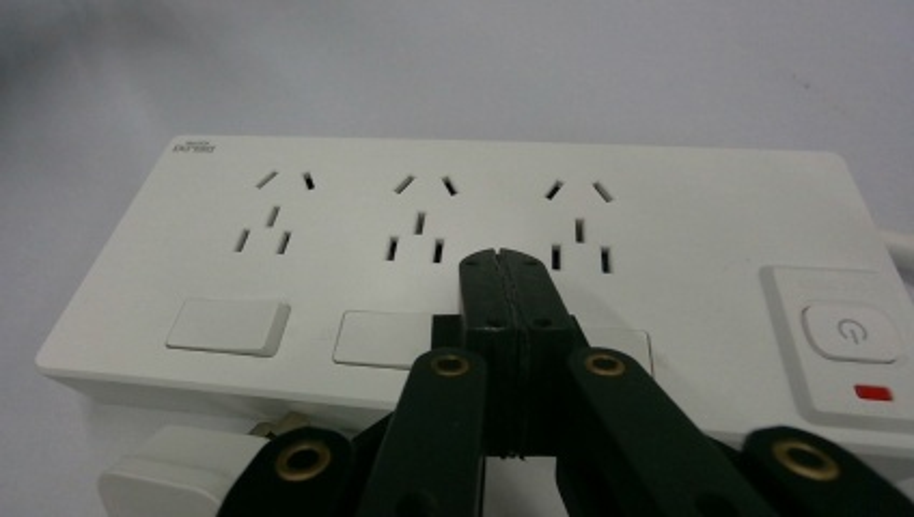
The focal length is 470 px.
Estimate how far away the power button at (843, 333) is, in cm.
9.6
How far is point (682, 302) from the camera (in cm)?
11.1
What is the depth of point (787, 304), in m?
0.108
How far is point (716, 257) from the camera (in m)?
0.118
